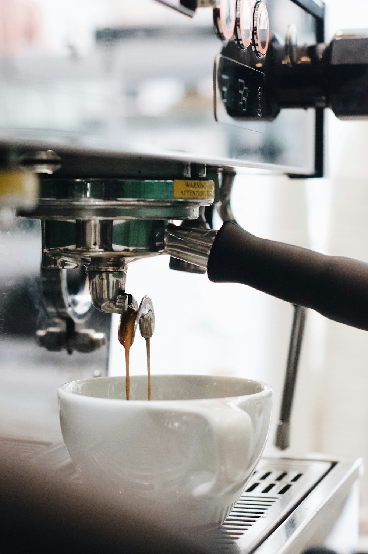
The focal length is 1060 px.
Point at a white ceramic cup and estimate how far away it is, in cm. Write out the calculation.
Pixel: (169, 440)
Opposite edges: (61, 425), (262, 450)
Size in the image = sqrt((262 - 61)^2 + (450 - 425)^2) = 203 px
Physical size ≈ 9.8 cm
Distance = focal length * physical size / size in the image = 1060 * 9.8 / 203 = 51.2 cm
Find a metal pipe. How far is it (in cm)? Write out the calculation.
Pixel: (291, 377)
Opposite edges: (280, 448), (301, 306)
Size in the image = sqrt((301 - 280)^2 + (448 - 306)^2) = 144 px
Physical size ≈ 9.8 cm
Distance = focal length * physical size / size in the image = 1060 * 9.8 / 144 = 72.1 cm
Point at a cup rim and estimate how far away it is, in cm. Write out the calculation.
Pixel: (88, 398)
Opposite edges: (57, 391), (271, 388)
Size in the image = sqrt((271 - 57)^2 + (391 - 388)^2) = 214 px
Physical size ≈ 10.7 cm
Distance = focal length * physical size / size in the image = 1060 * 10.7 / 214 = 53.0 cm
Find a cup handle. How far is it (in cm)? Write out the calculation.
Pixel: (228, 449)
Opposite edges: (220, 494), (235, 406)
Size in the image = sqrt((235 - 220)^2 + (494 - 406)^2) = 89 px
Physical size ≈ 4.3 cm
Distance = focal length * physical size / size in the image = 1060 * 4.3 / 89 = 51.2 cm
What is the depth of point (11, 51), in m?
0.387
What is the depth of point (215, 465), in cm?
50.5
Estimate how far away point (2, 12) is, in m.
0.382
